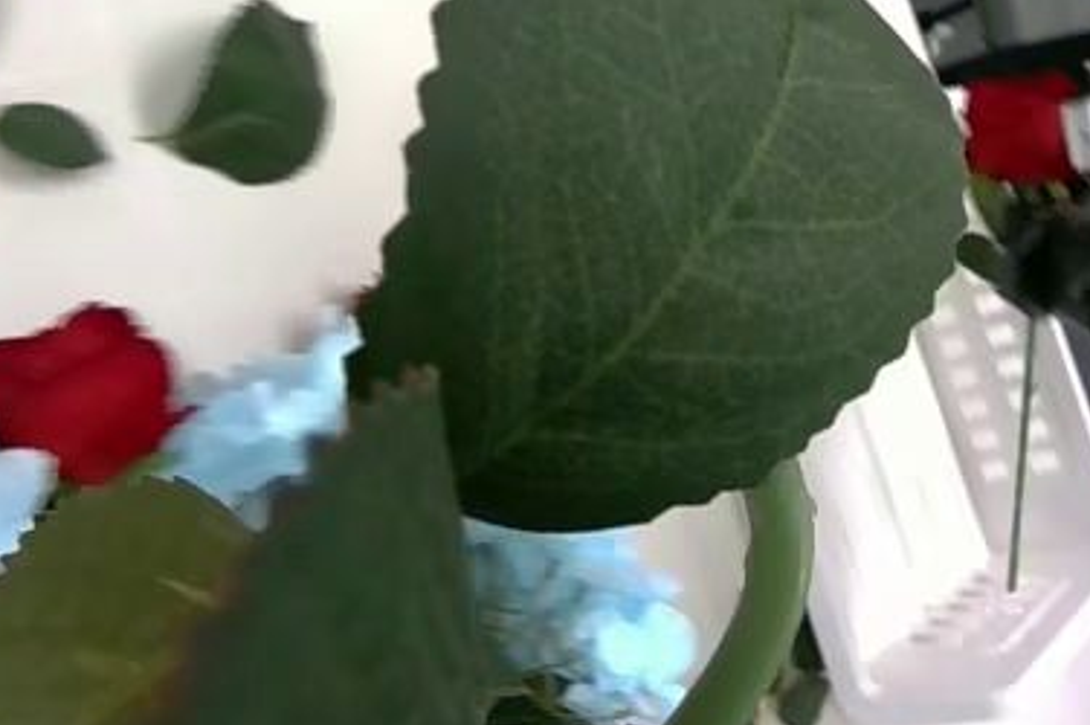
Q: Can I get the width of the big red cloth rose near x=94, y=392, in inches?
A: 2.3 inches
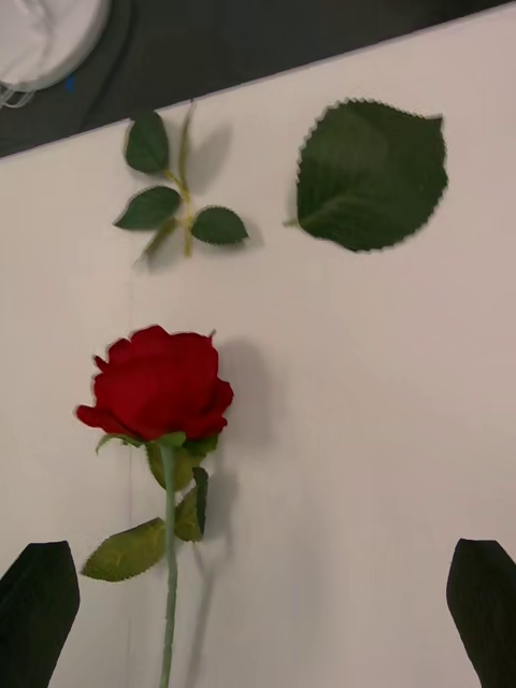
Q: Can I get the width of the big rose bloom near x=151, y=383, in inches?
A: 2.9 inches
